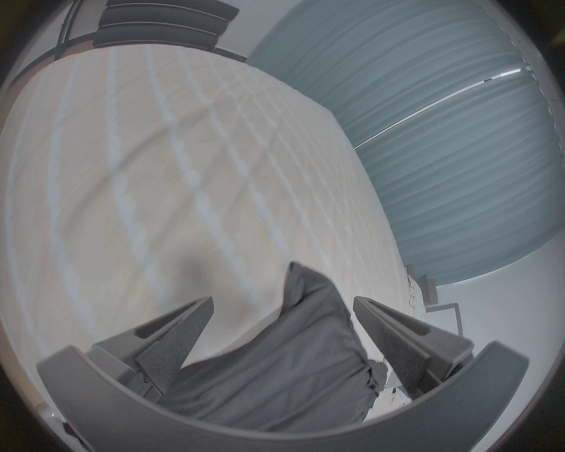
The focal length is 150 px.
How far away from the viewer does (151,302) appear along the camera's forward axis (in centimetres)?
9.7

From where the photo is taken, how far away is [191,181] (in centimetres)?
15.4

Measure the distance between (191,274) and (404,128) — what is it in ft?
5.00

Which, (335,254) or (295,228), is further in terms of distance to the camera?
(335,254)

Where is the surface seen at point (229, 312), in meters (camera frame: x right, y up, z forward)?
(-0.054, -0.090, 0.141)

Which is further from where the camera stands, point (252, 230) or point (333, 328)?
point (333, 328)

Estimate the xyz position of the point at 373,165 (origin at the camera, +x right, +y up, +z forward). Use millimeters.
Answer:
(789, 525, 1150)

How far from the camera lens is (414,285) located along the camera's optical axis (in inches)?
39.11

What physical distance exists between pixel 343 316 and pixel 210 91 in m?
0.49

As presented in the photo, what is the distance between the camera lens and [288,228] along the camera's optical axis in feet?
0.78

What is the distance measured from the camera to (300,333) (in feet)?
0.60

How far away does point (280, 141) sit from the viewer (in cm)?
30.5

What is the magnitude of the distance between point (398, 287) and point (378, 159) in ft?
3.32

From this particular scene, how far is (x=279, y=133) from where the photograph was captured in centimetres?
31.5

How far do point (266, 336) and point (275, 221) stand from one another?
152 mm

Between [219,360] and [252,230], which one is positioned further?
[252,230]

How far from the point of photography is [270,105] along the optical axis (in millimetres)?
338

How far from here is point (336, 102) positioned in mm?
1064

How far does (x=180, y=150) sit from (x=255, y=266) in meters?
0.17

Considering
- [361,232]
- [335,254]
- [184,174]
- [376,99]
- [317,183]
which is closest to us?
[184,174]

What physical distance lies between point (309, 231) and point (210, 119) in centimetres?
25.0

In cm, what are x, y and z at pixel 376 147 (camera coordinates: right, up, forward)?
(79.0, 66.0, 107.1)

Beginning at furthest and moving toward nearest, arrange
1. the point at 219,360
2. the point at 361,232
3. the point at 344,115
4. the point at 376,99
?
the point at 344,115
the point at 376,99
the point at 361,232
the point at 219,360
